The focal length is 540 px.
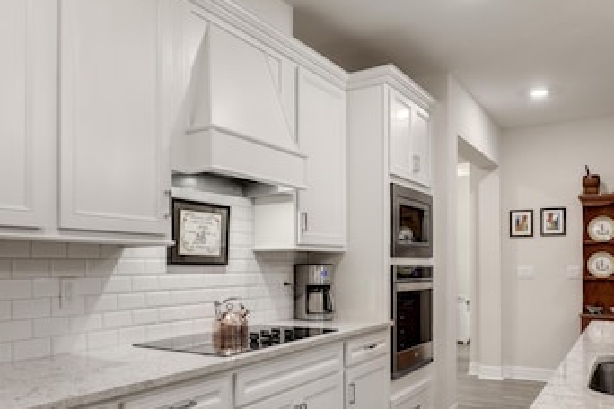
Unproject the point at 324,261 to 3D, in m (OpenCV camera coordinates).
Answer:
(0.12, 0.39, 3.66)

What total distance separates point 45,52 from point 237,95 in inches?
35.3

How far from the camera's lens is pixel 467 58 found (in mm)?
4028

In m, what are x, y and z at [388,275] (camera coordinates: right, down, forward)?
(0.52, 0.46, 3.43)

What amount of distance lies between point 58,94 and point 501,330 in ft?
17.0

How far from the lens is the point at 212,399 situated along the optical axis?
1962 millimetres

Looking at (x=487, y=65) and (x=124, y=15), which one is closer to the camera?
(x=124, y=15)

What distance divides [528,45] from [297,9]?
5.29 feet

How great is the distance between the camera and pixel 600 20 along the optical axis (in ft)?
11.2

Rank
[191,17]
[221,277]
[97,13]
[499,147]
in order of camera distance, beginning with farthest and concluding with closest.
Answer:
[499,147] → [221,277] → [191,17] → [97,13]

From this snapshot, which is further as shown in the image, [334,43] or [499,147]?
[499,147]

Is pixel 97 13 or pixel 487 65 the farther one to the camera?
pixel 487 65

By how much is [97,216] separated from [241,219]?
48.3 inches

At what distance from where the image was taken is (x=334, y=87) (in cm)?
352

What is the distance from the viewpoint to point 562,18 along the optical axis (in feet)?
11.1

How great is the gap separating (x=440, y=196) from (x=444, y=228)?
249 millimetres

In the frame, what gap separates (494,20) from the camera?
3.41m

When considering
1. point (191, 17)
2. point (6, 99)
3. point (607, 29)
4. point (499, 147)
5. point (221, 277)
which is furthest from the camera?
point (499, 147)

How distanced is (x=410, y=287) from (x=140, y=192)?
2.10 meters

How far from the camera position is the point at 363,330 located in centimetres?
303

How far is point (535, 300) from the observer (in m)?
5.69

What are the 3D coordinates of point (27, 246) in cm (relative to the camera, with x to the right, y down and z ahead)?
(-104, 16, 204)

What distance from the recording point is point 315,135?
328cm
